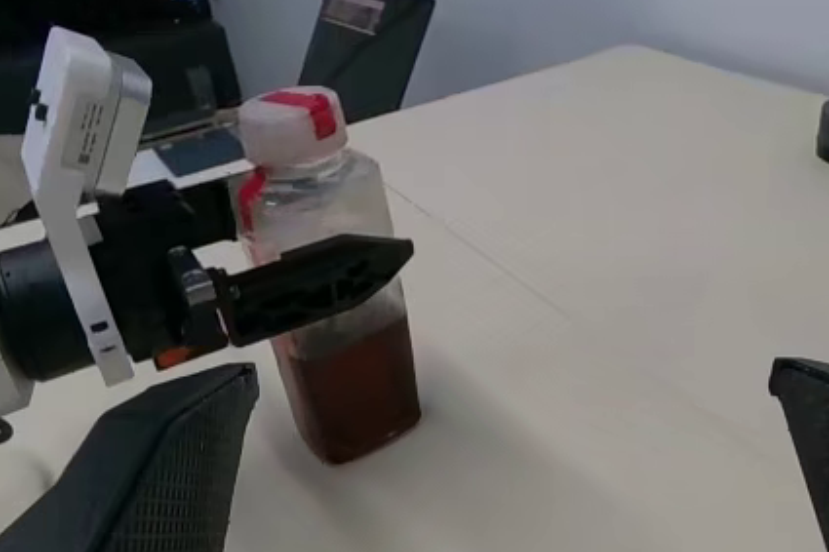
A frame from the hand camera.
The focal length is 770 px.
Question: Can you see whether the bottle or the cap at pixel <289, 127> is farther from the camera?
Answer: The bottle.

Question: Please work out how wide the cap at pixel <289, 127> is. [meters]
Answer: 0.040 meters.

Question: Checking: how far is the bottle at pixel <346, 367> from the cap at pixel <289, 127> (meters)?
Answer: 0.105 meters.

